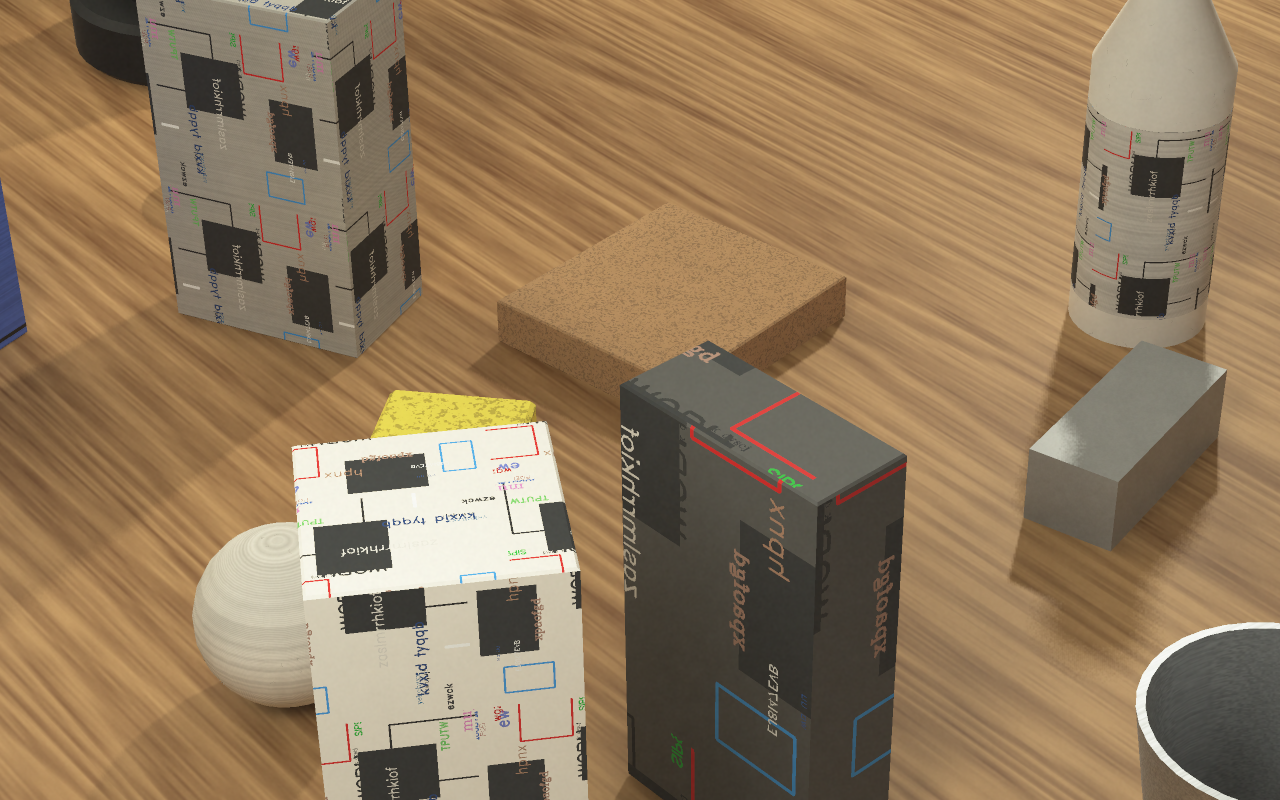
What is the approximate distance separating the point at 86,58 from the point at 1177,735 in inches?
30.28

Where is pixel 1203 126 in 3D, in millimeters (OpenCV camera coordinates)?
(235, -114, 1057)

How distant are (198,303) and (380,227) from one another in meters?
0.097

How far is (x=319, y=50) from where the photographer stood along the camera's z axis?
103.5cm

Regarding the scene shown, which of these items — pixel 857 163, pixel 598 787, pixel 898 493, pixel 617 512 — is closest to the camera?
pixel 898 493

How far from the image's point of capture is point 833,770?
2.665ft

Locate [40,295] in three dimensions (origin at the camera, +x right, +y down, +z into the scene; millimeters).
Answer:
(-276, -48, 1165)

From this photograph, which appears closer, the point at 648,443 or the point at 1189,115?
the point at 648,443

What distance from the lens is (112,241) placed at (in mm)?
1205

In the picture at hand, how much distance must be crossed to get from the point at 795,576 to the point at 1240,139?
0.596 meters

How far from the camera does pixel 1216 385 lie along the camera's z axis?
103.4 cm

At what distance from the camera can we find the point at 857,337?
1.126 meters

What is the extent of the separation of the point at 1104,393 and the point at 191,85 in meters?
0.403

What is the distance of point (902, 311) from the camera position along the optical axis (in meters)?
1.143

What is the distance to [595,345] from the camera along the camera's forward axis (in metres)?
1.083

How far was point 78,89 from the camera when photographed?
1337mm

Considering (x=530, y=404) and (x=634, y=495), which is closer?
(x=634, y=495)
